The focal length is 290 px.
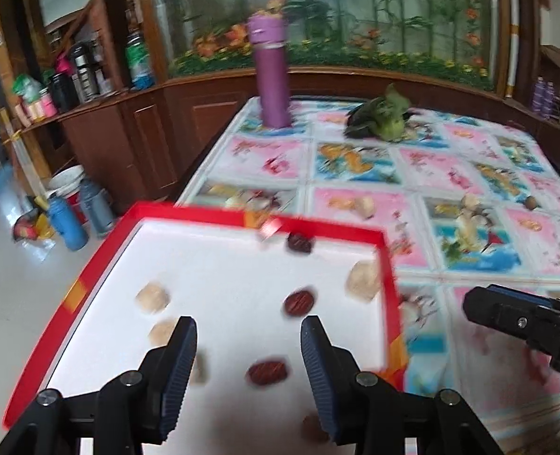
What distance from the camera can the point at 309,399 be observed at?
165 millimetres

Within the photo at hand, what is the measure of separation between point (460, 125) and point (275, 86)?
431mm

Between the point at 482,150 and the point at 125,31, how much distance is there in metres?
1.620

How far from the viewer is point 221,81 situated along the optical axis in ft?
3.985

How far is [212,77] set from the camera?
119.5 centimetres

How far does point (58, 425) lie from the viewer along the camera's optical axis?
4.4 cm

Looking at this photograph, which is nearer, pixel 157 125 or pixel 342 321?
pixel 342 321

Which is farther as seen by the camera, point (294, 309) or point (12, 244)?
point (12, 244)

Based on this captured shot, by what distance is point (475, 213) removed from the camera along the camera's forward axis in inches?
12.78

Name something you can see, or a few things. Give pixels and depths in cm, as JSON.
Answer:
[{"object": "red-rimmed white tray", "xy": [250, 217], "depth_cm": 27.5}, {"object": "round brown fruit", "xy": [312, 426], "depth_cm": 15.0}, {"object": "purple bottle", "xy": [271, 78], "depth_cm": 48.1}, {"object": "green leafy vegetable", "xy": [380, 118], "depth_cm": 45.5}, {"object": "beige chunk", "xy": [363, 206], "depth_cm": 31.0}]

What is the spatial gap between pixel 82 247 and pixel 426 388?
1752 millimetres

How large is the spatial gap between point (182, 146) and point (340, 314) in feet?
4.790

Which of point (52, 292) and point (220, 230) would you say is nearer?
point (220, 230)

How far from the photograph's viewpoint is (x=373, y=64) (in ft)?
3.861

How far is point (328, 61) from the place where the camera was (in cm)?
120.3

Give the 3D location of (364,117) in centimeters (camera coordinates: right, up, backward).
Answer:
(14.4, 18.6, -45.0)

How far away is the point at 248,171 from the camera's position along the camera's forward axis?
1.330 ft

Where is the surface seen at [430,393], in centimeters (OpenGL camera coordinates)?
(11.5, -11.7, -16.6)
